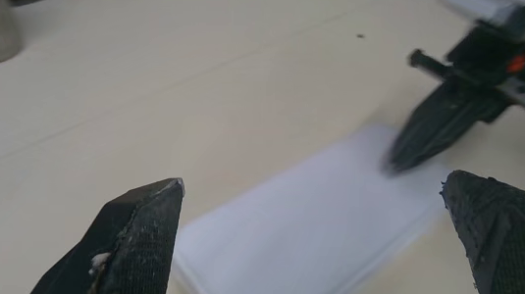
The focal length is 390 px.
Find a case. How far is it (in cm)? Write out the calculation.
Position in the image: (304, 257)
Edge pixels: (268, 179), (358, 283)
Apparent size = √((358 − 268)² + (283 − 179)²) = 138 px
True size ≈ 9.5 cm
Depth = focal length × true size ÷ apparent size = 390 × 9.5 ÷ 138 = 26.8 cm
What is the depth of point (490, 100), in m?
0.257
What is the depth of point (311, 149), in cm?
31.5
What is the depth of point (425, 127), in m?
0.269
